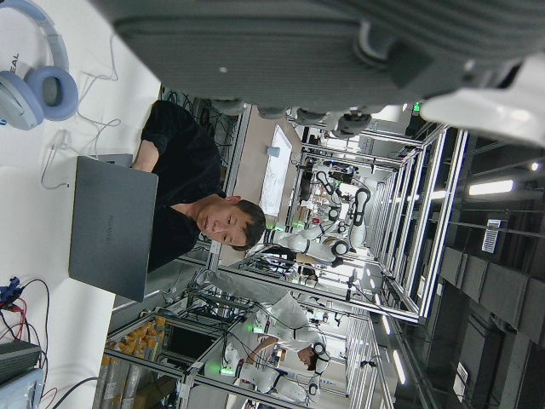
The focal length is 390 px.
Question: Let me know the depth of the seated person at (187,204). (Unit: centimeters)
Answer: about 134.4 centimeters

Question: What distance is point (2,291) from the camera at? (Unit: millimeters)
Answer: about 827 millimeters

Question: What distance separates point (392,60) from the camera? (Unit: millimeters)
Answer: about 83 millimeters

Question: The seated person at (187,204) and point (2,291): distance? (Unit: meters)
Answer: about 0.614 meters

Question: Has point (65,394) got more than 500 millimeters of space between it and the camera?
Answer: yes

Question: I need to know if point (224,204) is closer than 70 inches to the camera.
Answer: yes

